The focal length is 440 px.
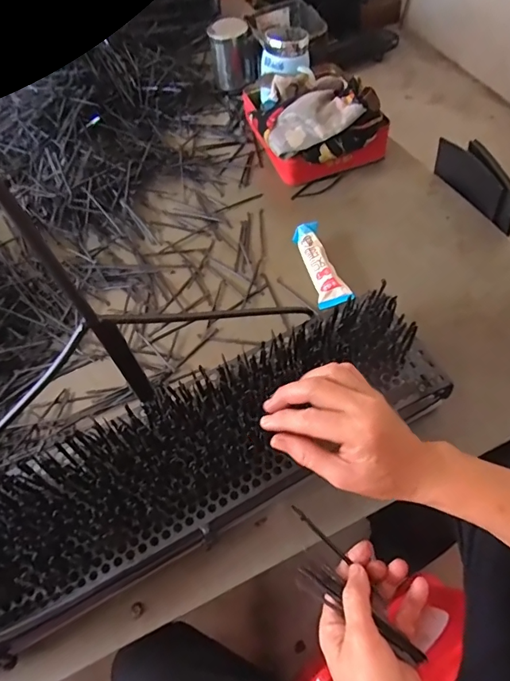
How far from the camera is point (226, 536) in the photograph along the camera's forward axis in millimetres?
462

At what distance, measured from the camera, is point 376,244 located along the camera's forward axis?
26.34 inches

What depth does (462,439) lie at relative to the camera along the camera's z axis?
20.66 inches

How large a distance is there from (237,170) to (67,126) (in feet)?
1.090

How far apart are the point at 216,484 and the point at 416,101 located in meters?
1.711

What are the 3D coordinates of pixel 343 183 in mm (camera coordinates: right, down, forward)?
(153, -273, 757)

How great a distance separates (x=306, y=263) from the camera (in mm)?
644

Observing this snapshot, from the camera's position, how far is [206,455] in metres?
0.429

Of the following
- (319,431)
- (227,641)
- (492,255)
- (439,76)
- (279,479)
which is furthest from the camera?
(439,76)

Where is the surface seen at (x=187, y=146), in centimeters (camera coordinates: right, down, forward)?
(-13.1, -37.6, 84.9)

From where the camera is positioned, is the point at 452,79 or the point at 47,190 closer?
the point at 47,190

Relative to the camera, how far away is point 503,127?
1583 mm

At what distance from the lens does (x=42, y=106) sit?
2.671 feet

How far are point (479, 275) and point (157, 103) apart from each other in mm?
703

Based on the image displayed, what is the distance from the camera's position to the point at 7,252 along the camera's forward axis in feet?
2.413

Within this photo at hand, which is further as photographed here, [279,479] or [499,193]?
[499,193]

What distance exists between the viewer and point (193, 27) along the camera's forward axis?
107.5 cm

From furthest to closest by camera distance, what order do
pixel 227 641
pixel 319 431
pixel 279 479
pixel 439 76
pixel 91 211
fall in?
pixel 439 76 > pixel 227 641 > pixel 91 211 > pixel 279 479 > pixel 319 431

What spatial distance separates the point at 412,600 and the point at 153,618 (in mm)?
262

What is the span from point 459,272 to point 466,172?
177 mm

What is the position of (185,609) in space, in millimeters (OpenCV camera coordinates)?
(-72, 279, 452)

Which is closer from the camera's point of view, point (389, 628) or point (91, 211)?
point (389, 628)

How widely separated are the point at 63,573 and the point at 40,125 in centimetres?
79.6
